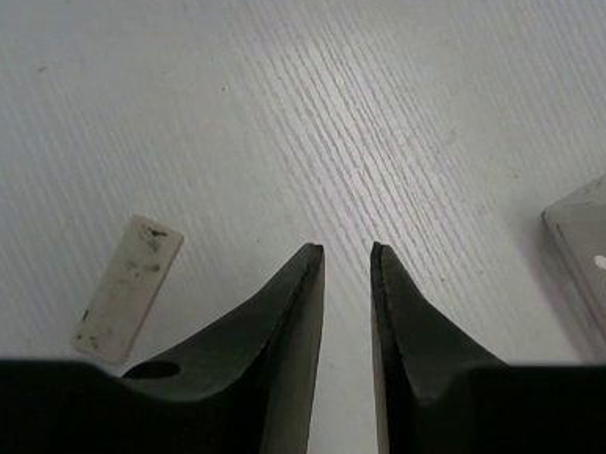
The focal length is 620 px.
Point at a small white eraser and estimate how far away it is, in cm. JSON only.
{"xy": [118, 307], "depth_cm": 24.0}
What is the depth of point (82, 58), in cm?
25.0
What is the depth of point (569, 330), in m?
0.273
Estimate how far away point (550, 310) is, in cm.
27.2
